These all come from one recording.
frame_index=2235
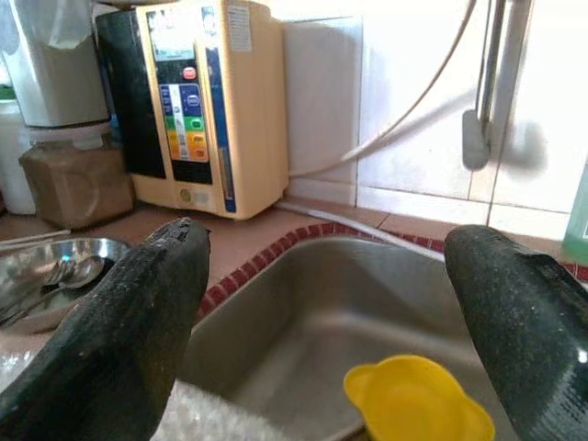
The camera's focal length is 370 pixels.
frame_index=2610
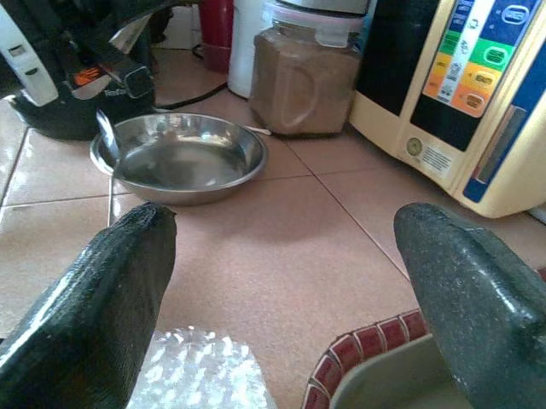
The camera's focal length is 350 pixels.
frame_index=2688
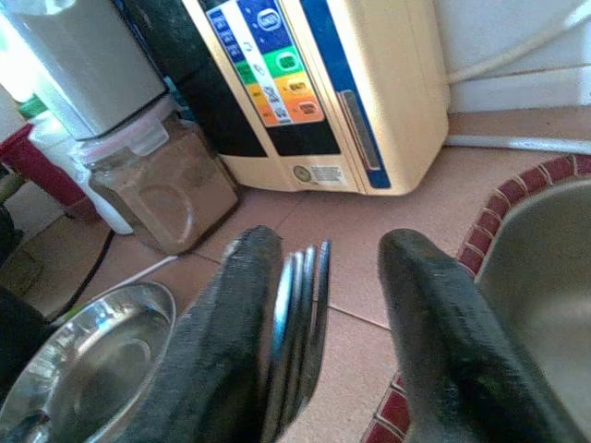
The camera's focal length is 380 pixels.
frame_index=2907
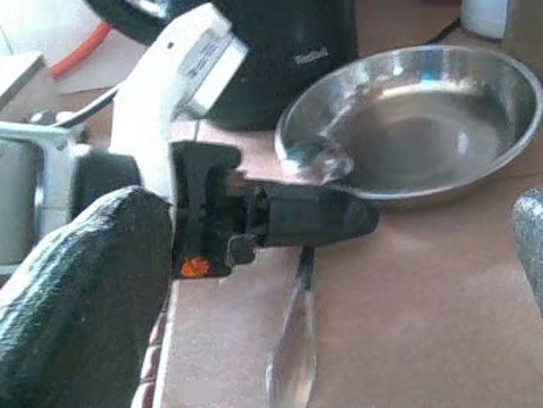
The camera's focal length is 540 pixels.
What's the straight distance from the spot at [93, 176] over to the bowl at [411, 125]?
Estimated: 22.9 centimetres.
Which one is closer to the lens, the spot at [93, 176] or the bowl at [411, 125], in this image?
The spot at [93, 176] is closer.
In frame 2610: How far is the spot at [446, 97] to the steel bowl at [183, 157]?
It's about 26.6 centimetres.
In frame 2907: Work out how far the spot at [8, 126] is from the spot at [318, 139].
approx 18.0 centimetres
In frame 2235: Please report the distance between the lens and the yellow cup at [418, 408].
About 40.3 centimetres from the camera.
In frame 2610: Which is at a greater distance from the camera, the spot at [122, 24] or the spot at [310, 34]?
The spot at [310, 34] sits farther back.
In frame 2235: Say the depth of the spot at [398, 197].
The depth is 55.1 centimetres.
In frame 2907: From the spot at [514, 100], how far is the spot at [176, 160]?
Straight line: 21.8 centimetres.
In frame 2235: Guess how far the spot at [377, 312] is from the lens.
Looks like 52.9 centimetres.
